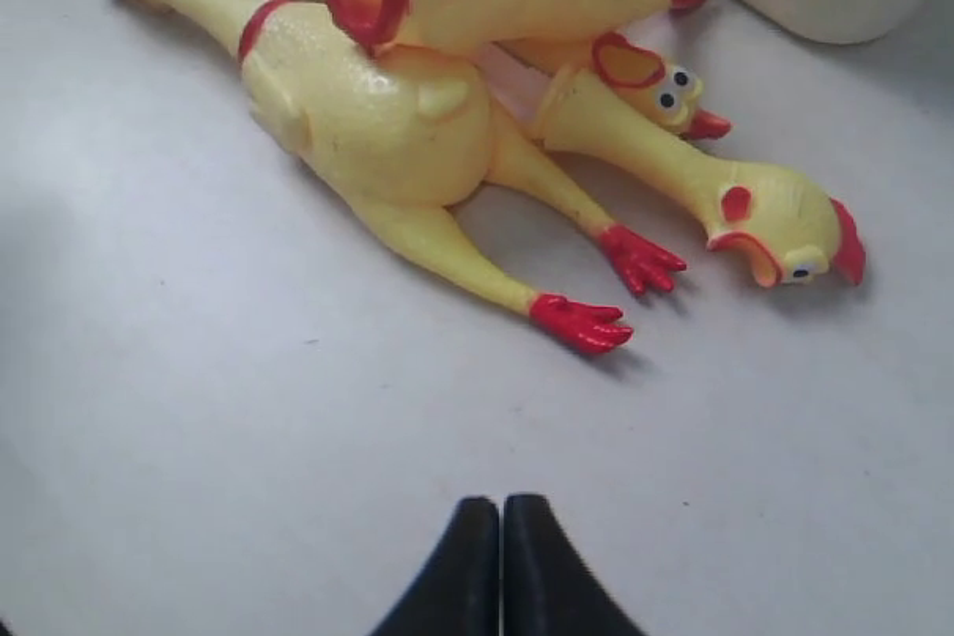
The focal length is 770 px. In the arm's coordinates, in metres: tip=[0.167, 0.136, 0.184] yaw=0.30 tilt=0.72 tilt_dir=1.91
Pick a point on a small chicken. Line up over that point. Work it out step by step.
Small chicken: pixel (403, 133)
Going straight down, the gripper lands at: (505, 606)
Offset right in the picture ≈ -0.042 m
Offset up in the picture ≈ 0.182 m
Picture right, in the arm's axes = (cos(yaw), sin(yaw)) = (cos(0.30), sin(0.30)) = (0.955, 0.296)
Picture up, in the arm's axes = (-sin(yaw), cos(yaw)) = (-0.296, 0.955)
Move = offset right × picture right + offset up × picture up = -0.042 × (0.955, 0.296) + 0.182 × (-0.296, 0.955) = (-0.094, 0.161) m
Target = tip + move = (0.167, 0.136) + (-0.094, 0.161) = (0.073, 0.297) m
Distance to move = √((-0.094)² + 0.161²) = 0.186 m
Lined up before the move (within 0.02 m)? 0.186 ≥ 0.02, so no
